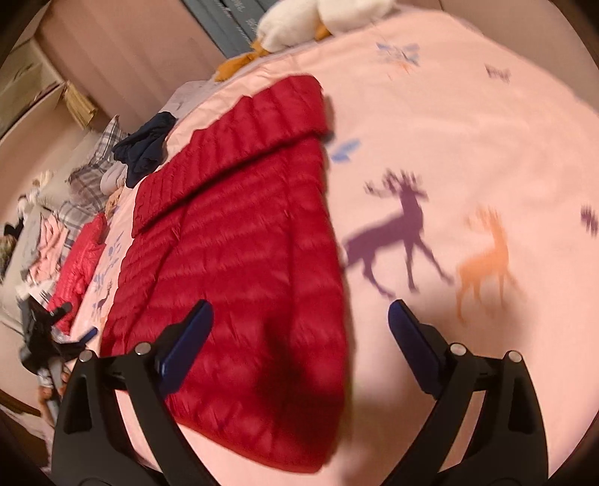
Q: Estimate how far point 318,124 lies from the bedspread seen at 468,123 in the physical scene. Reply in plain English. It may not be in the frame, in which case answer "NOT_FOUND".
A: Approximately 17.8cm.
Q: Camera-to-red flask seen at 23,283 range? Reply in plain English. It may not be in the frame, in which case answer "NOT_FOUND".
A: NOT_FOUND
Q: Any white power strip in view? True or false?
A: false
